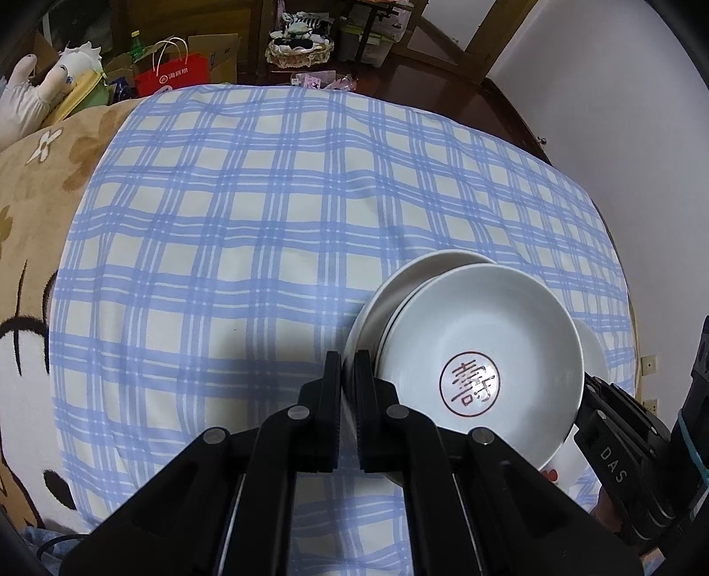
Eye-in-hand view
Question: How far back from the lens is the point at (325, 457)?
Answer: 6.5 cm

Question: Compare the depth of the point at (397, 301) and the point at (363, 265). Which is farther?
Answer: the point at (363, 265)

Question: Tell me the distance from the viewpoint to the point at (466, 167).
Answer: 29.6 cm

Question: Check whether the point at (337, 118) lies at a greater depth than the point at (243, 446). True or false?
Answer: true

